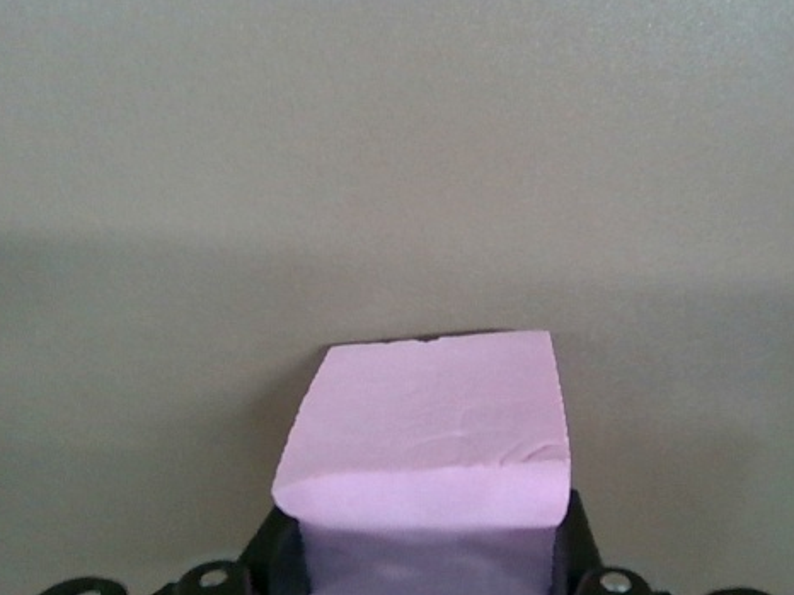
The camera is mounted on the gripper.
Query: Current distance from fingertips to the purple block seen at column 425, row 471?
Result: About 0.040 m.
